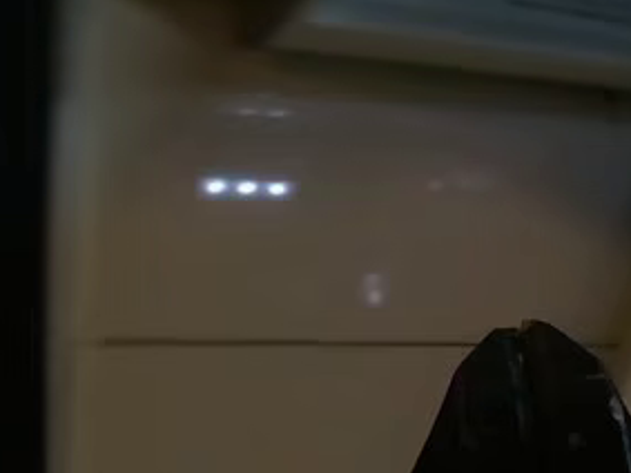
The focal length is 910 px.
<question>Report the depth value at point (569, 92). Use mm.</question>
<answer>861</answer>
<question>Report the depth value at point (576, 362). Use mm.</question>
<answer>85</answer>
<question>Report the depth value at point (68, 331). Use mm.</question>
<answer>682</answer>
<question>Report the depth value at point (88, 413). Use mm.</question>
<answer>672</answer>
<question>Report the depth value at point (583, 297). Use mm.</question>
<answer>823</answer>
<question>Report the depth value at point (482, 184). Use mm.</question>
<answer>817</answer>
